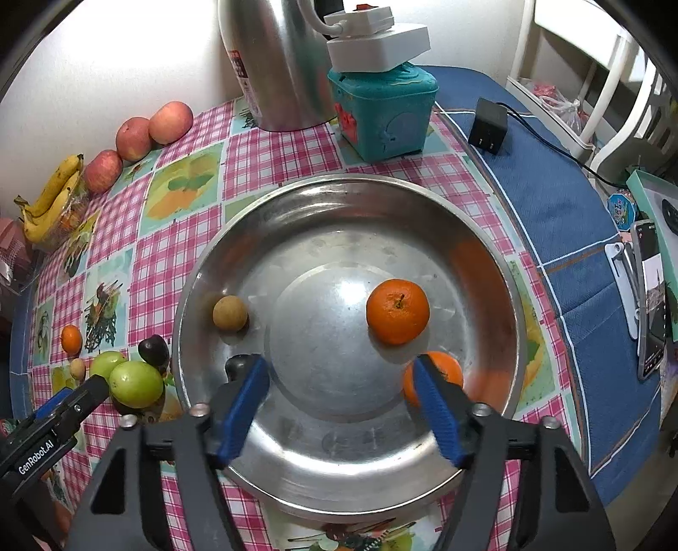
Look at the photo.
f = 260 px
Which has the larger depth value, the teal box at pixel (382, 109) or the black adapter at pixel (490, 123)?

The black adapter

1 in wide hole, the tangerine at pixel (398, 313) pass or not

No

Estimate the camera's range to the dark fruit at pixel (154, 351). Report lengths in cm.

Approx. 16.8 cm

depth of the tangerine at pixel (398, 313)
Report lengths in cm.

Approx. 14.4 cm

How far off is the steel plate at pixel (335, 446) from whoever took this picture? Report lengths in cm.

Approx. 15.2 cm

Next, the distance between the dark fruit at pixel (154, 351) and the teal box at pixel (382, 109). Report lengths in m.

Approx. 0.264 m

